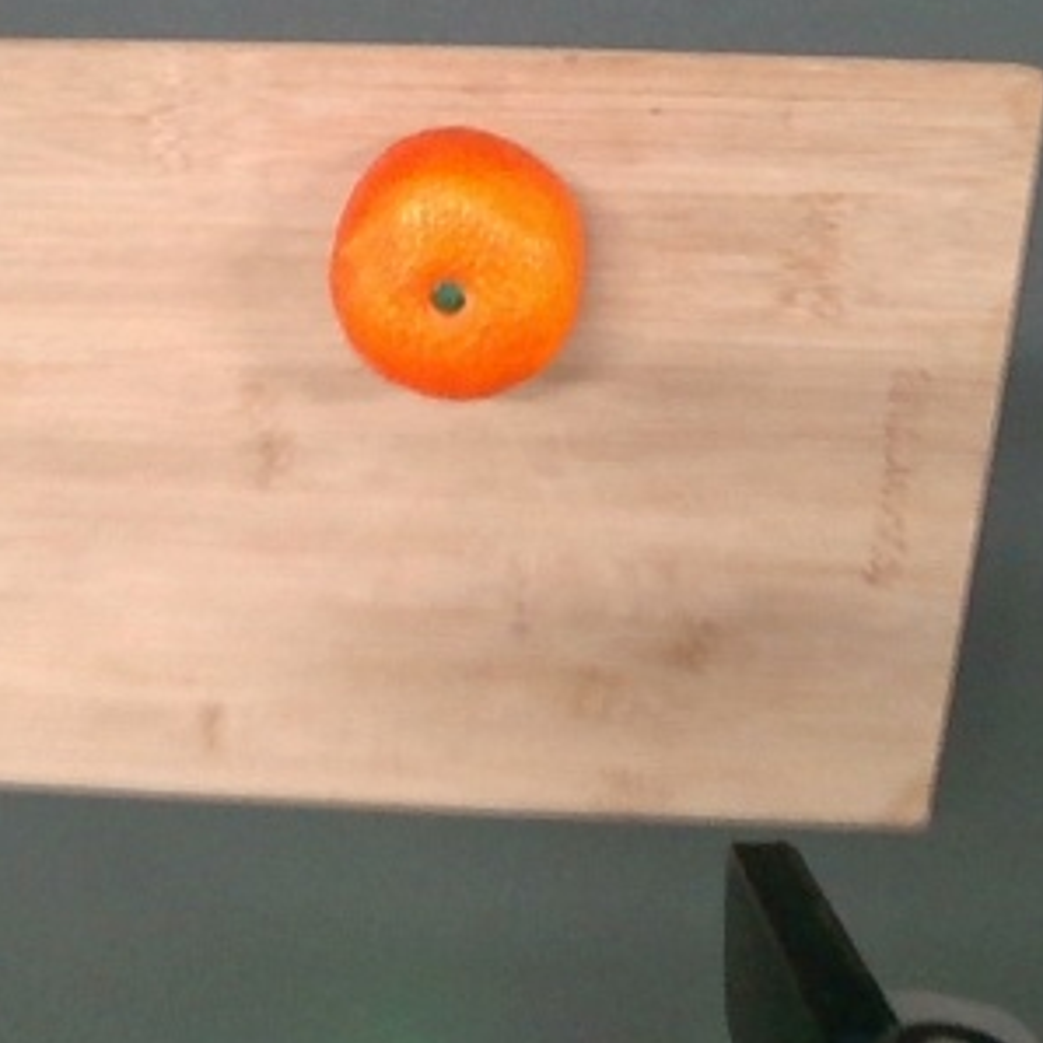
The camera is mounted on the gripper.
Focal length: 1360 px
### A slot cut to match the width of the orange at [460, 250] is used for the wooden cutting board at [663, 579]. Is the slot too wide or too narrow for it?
too narrow

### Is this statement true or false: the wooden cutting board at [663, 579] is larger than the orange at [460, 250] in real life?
true

